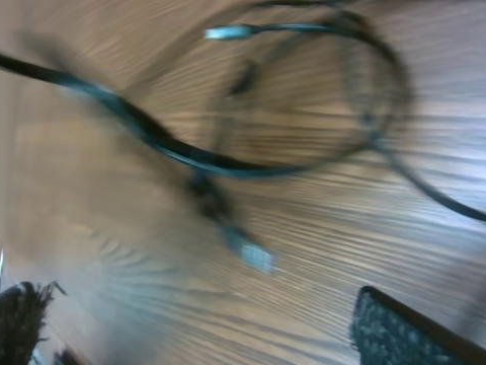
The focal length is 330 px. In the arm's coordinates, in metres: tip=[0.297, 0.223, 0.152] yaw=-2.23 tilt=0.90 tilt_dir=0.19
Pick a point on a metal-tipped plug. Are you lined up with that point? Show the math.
Metal-tipped plug: pixel (231, 31)
Spot straight below the gripper: (375, 256)
Error right in the image ≈ -0.116 m
Error up in the image ≈ 0.201 m
Image right, in the arm's axes = (cos(yaw), sin(yaw)) = (cos(-2.23), sin(-2.23)) = (-0.612, -0.790)
Image up, in the arm's axes = (-sin(yaw), cos(yaw)) = (0.790, -0.612)
Move = error right × image right + error up × image up = -0.116 × (-0.612, -0.790) + 0.201 × (0.790, -0.612) = (0.230, -0.031) m
New position = tip + move = (0.297, 0.223) + (0.230, -0.031) = (0.527, 0.192) m
Distance to move = √(0.230² + (-0.031)²) = 0.232 m
Lined up (within 0.02 m)? 0.232 ≥ 0.02, so no
